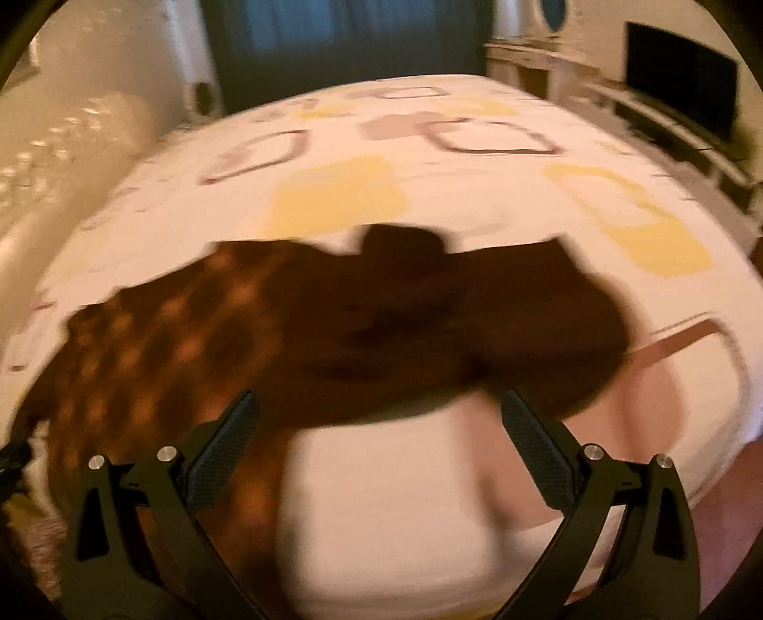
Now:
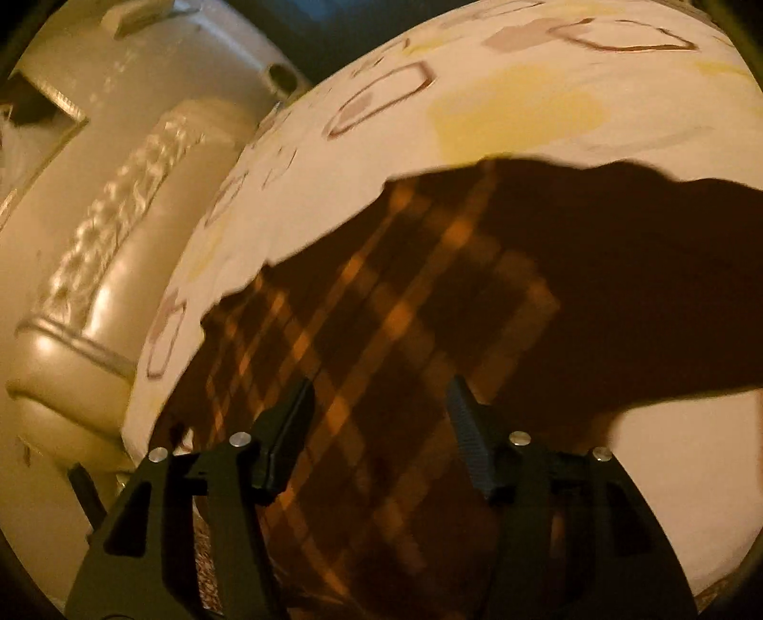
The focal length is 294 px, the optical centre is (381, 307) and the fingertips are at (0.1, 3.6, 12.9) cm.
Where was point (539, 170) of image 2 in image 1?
[314, 254]
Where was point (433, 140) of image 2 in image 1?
[268, 211]
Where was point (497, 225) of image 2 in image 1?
[270, 291]
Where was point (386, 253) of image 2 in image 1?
[201, 297]
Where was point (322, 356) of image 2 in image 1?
[145, 370]
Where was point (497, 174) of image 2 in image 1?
[286, 252]
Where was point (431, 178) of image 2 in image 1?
[247, 245]
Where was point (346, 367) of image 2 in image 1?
[154, 380]
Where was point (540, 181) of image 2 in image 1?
[309, 262]
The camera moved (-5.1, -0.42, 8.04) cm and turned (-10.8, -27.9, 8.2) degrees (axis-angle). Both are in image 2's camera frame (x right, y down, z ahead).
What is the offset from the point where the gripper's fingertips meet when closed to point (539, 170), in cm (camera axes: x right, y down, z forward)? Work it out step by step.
Match in image 1: (314, 254)
Lens distortion: too large to triangulate
Depth ≈ 16.1 cm
Right of the camera ≈ 10.7 cm
Down from the camera ≈ -9.2 cm
From the fingertips = (right, down, depth) - fingertips = (10.7, -9.2, 16.1) - (0.1, 3.6, 12.9) = (10.6, -12.8, 3.2) cm
Would closing now pinch that exact spot? no
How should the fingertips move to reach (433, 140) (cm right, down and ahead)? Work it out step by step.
Match in image 1: (268, 211)
Lens distortion: too large to triangulate
Depth ≈ 27.1 cm
Right of the camera ≈ 5.6 cm
Down from the camera ≈ -17.6 cm
From the fingertips = (right, down, depth) - fingertips = (5.6, -17.6, 27.1) - (0.1, 3.6, 12.9) = (5.5, -21.2, 14.2) cm
Would closing now pinch that exact spot? no
